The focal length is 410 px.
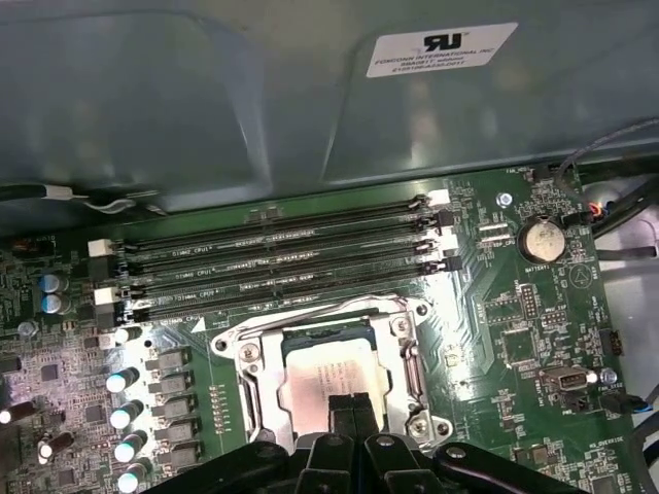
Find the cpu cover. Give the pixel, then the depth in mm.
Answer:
(254, 383), 180 mm

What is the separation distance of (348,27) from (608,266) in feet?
0.710

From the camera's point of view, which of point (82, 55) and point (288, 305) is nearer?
point (82, 55)

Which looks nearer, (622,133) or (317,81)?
(317,81)

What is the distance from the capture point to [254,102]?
0.101m

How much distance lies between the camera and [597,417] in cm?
19.8

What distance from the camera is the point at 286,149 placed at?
0.453 feet

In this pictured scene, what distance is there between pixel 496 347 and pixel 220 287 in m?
0.134

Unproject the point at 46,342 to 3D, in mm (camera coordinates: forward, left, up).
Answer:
(178, 124, -40)

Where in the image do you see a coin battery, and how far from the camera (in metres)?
(541, 239), 0.197 metres

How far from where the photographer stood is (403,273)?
0.194 m

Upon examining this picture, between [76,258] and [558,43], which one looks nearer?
[558,43]

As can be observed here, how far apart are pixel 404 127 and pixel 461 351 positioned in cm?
11.4

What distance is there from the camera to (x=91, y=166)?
12.9cm

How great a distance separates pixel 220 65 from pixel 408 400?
0.158m

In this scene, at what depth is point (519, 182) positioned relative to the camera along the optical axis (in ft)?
0.675

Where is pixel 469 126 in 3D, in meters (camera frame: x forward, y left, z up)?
(0.141, -0.049, 0.043)

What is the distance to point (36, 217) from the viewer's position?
0.533ft

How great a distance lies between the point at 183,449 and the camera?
0.173m
